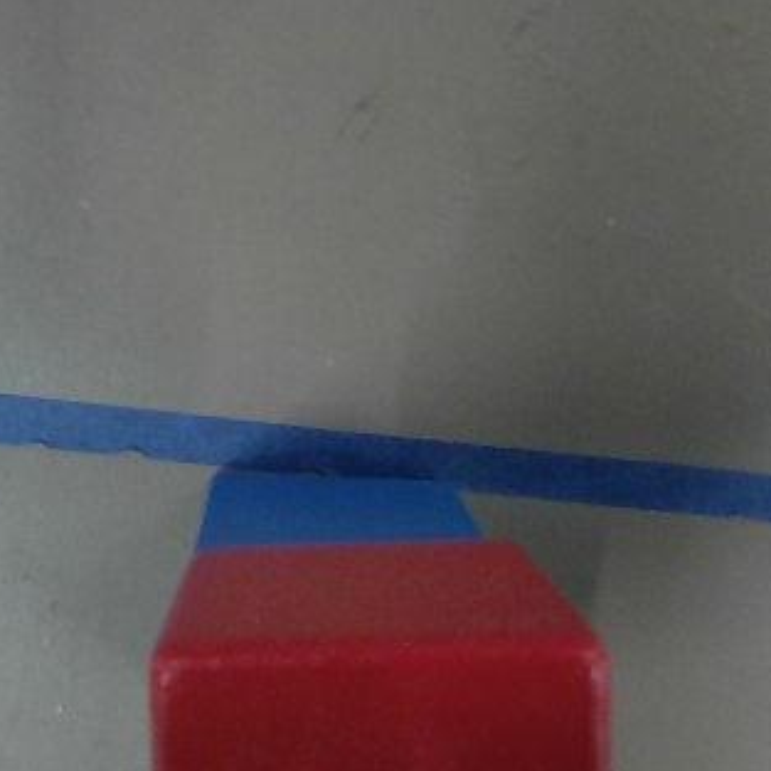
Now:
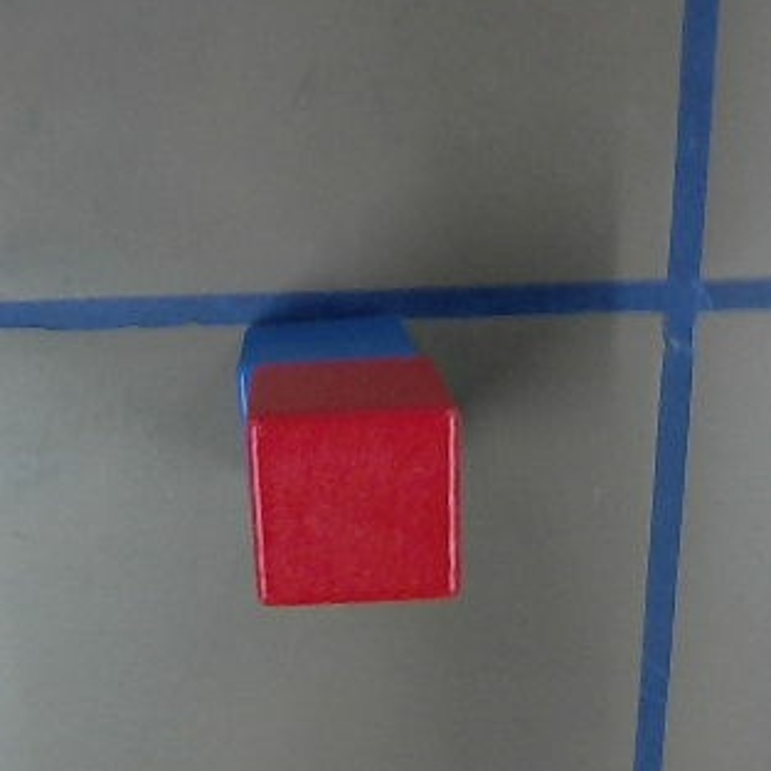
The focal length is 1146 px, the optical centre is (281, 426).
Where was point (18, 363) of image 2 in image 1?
out of view
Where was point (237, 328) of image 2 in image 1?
[201, 470]
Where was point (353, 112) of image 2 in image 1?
[431, 160]
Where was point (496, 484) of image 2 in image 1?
hidden
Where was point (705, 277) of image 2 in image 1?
out of view
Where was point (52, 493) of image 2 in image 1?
out of view
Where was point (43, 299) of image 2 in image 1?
out of view
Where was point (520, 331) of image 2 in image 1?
[637, 532]
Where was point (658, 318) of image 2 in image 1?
out of view
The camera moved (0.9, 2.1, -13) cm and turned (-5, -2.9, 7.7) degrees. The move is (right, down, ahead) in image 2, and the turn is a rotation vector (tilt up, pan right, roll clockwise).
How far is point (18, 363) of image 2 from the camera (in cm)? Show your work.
In image 1: out of view, so can't triangulate
Depth: about 35.9 cm
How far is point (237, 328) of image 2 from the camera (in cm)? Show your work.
In image 1: (201, 470)
Lens distortion: small
Without the rotation = (201, 470) rotated by (5, 2.9, -7.7) degrees = (259, 377)
Shift in y = 377 - 328 = 49 px
Pixels from centre = 377 - 426 = -49 px
Depth = (focal length * move down - pixels from centre * move ahead) / shift = (1146 * 2.1 - (-49) * (-13)) / 49 = (2406.6 - 637) / 49 = 1769.6 / 49 = 36.1 cm
